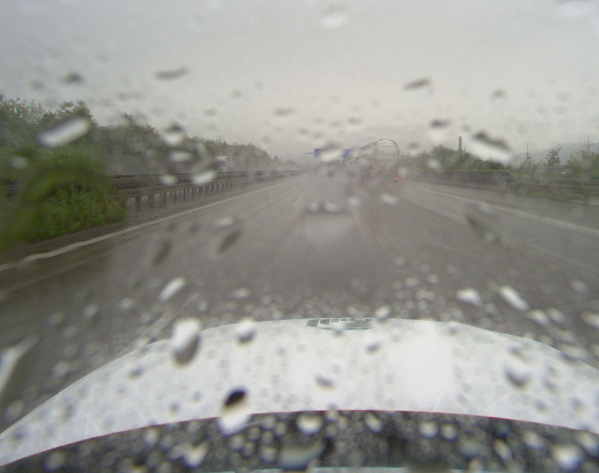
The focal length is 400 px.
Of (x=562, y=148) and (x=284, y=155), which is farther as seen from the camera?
(x=284, y=155)

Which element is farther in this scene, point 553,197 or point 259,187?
point 259,187

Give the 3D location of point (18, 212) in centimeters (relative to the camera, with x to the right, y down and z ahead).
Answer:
(-591, -60, 921)

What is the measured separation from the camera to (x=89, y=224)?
11.1 metres

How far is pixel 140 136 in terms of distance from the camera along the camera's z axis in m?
62.2

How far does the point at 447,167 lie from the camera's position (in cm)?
5488

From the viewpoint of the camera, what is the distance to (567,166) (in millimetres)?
30505

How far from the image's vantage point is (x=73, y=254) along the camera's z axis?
10668 millimetres

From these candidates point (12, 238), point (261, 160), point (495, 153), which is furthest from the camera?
point (261, 160)

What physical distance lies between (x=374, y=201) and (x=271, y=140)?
31981 millimetres

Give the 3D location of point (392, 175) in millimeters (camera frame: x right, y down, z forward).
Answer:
(7386, -4741, 30706)

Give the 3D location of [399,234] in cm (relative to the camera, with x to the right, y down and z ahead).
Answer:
(787, -24, 3100)

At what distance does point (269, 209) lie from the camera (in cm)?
6081

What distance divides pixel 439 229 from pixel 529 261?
3414 mm

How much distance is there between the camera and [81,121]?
50.0 m

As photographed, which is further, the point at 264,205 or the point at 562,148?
the point at 264,205

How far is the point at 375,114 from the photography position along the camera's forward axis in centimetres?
3000

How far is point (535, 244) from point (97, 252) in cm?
1062

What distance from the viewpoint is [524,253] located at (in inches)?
263

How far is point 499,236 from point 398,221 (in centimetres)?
2303

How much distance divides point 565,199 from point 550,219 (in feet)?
20.3

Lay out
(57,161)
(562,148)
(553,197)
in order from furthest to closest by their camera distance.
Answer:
(562,148) → (553,197) → (57,161)

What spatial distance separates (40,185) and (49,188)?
0.33 meters
